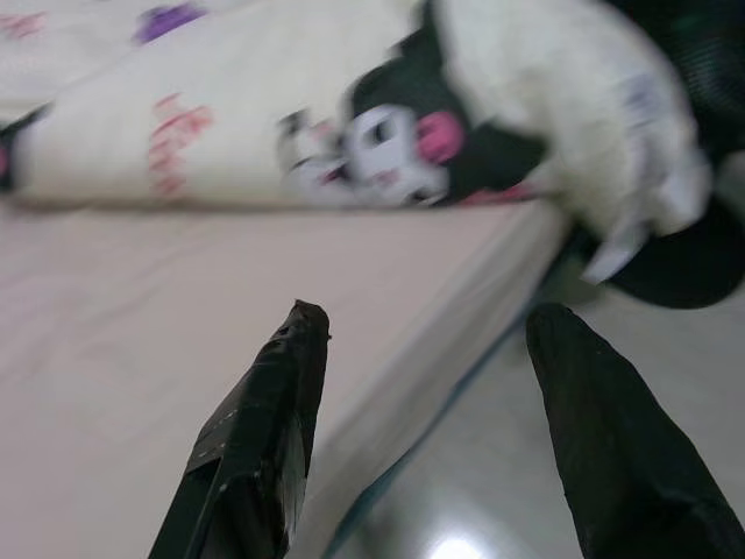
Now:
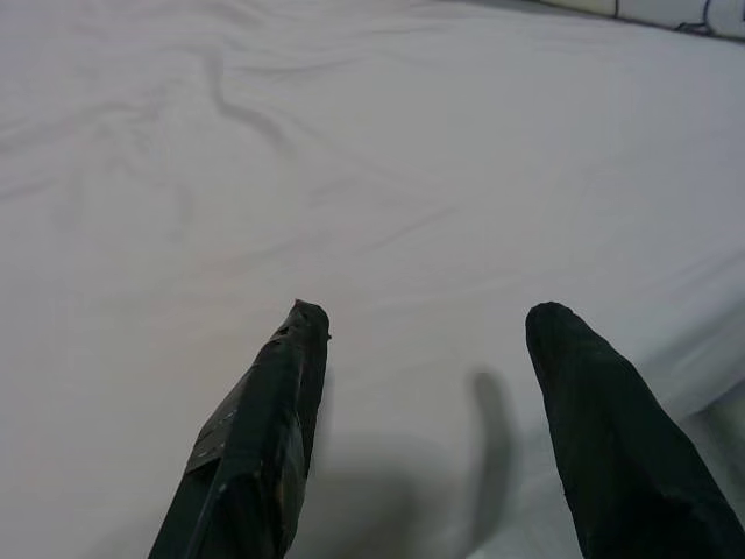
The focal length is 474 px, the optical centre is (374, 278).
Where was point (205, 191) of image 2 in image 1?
[93, 417]
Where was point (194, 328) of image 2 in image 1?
[108, 500]
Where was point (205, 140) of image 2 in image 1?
[84, 381]
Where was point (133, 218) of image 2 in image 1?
[58, 446]
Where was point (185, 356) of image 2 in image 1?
[107, 516]
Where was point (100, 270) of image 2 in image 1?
[51, 484]
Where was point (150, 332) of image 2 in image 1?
[87, 509]
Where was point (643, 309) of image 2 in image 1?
hidden
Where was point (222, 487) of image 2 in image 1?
on the gripper
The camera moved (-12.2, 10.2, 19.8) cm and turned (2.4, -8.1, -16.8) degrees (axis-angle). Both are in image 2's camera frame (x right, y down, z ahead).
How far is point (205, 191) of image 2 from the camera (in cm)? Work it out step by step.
In image 1: (93, 417)
Lens distortion: small
Without the rotation = (93, 417) rotated by (-2.4, 8.1, 16.8) degrees = (146, 355)
Shift in y = 355 - 191 = 164 px
Pixels from centre = 355 - 278 = 77 px
Depth = (focal length × move down - pixels from centre × move ahead) / shift = (474 × 10.2 - 77 × 19.8) / 164 = (4834.8 - 1524.6) / 164 = 3310.2 / 164 = 20.2 cm
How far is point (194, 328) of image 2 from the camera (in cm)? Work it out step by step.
In image 1: (108, 500)
Lens distortion: small
Without the rotation = (108, 500) rotated by (-2.4, 8.1, 16.8) degrees = (135, 434)
Shift in y = 434 - 328 = 106 px
Pixels from centre = 434 - 278 = 156 px
Depth = (focal length × move down - pixels from centre × move ahead) / shift = (474 × 10.2 - 156 × 19.8) / 106 = (4834.8 - 3088.8) / 106 = 1746 / 106 = 16.5 cm
